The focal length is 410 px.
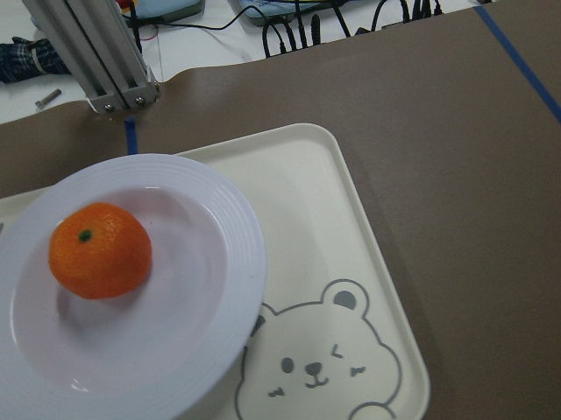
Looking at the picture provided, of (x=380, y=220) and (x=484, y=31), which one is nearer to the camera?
(x=380, y=220)

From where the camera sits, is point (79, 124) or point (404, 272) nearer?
point (404, 272)

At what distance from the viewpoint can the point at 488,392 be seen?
0.279 m

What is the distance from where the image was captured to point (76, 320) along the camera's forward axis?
0.309 meters

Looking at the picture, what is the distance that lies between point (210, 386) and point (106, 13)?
322 millimetres

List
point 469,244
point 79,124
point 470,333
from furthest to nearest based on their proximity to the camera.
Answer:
point 79,124
point 469,244
point 470,333

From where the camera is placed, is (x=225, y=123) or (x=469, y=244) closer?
(x=469, y=244)

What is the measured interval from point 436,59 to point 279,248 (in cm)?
26.1

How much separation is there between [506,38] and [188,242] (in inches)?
15.14

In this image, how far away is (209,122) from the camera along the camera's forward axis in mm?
393

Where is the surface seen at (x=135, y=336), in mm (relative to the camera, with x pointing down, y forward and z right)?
(96, 303, -109)

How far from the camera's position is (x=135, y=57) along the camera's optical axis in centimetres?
39.4

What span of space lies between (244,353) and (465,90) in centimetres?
31.9

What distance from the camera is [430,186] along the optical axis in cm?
35.1

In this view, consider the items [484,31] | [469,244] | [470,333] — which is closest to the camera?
[470,333]

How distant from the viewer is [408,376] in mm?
281

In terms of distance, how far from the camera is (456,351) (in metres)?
0.292

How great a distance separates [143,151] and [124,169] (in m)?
0.038

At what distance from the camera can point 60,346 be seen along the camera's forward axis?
0.298 m

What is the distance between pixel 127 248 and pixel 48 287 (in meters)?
0.085

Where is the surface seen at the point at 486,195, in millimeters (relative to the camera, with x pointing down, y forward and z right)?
(-11, 344, 175)

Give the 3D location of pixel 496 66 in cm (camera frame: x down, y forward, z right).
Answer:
(-14.4, 40.7, 21.7)

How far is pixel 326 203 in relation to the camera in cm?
34.7
